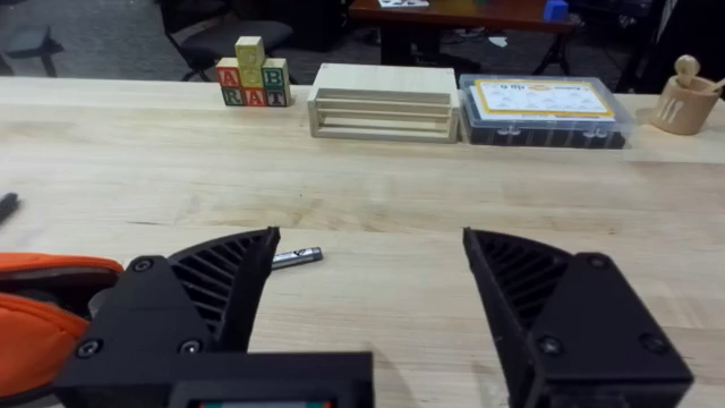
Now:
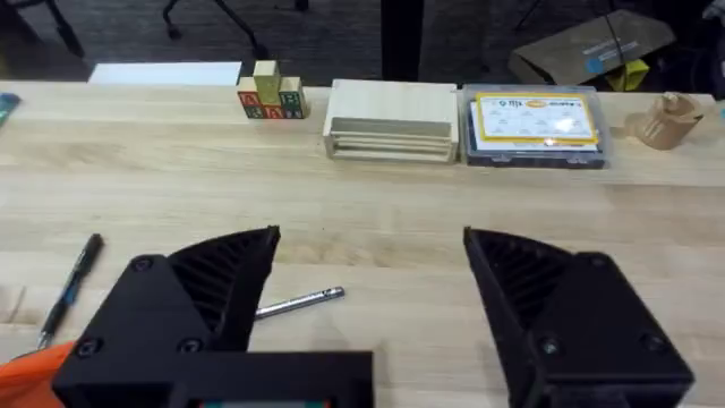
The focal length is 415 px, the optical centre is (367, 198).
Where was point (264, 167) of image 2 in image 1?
[237, 142]
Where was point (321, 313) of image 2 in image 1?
[293, 277]
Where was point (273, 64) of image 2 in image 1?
[258, 39]
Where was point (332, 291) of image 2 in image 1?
[307, 252]
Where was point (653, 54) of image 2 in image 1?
hidden
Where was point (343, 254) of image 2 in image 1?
[324, 219]
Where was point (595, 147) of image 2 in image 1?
[613, 119]
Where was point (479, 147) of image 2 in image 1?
[483, 118]
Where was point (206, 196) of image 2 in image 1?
[163, 166]
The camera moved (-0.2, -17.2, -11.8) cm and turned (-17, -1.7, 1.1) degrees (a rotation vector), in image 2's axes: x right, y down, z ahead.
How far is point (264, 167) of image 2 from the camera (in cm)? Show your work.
Match in image 1: (237, 142)
Lens distortion: small
Without the rotation = (237, 142) rotated by (17, 1.7, -1.1) degrees = (237, 11)
Shift in y = 11 − 167 = -156 px
Pixels from centre = 11 − 198 = -187 px
Depth = (focal length × move down − pixels from centre × move ahead) / shift = (415 × (-17.2) − (-187) × (-11.8)) / (-156) = (-7138 − 2206.6) / (-156) = -9344.6 / (-156) = 59.9 cm
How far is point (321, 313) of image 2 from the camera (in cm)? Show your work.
Match in image 1: (293, 277)
Lens distortion: small
Without the rotation = (293, 277) rotated by (17, 1.7, -1.1) degrees = (307, 154)
Shift in y = 154 − 313 = -159 px
Pixels from centre = 154 − 198 = -44 px
Depth = (focal length × move down − pixels from centre × move ahead) / shift = (415 × (-17.2) − (-44) × (-11.8)) / (-159) = (-7138 − 519.2) / (-159) = -7657.2 / (-159) = 48.2 cm
